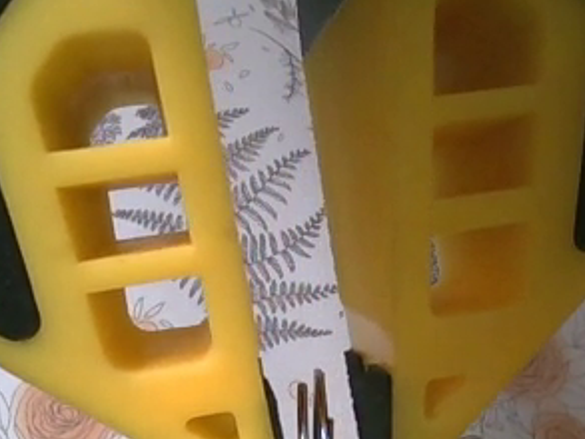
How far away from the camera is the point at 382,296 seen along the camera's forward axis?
8.4cm

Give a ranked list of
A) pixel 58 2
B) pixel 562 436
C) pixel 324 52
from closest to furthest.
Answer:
pixel 58 2 < pixel 324 52 < pixel 562 436

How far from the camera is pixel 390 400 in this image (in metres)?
0.086

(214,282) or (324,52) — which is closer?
(214,282)

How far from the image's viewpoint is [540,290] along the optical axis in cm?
8.3

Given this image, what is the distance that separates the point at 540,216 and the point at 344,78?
0.027 meters

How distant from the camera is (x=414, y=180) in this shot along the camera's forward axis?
0.076 metres

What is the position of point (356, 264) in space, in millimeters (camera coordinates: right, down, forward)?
(8, 5, 94)

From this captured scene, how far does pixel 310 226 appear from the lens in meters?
0.361

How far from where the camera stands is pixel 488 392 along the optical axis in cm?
8.7

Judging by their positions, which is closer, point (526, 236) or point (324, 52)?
point (526, 236)

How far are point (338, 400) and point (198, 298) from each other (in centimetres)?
7.3

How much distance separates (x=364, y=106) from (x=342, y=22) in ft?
0.039

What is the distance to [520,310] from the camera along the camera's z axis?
0.084 m

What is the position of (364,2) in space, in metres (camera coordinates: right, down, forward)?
(0.007, -0.022, 0.079)

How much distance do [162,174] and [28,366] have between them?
2.4cm

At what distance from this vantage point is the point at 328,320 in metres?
0.337

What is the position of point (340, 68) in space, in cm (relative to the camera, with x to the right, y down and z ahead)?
(0.6, -1.8, 9.2)

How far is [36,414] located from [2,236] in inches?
9.58

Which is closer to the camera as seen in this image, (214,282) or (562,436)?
(214,282)

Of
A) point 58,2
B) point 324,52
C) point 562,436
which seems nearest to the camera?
point 58,2

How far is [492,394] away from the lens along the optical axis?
0.088 meters

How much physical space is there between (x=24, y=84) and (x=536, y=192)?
50mm
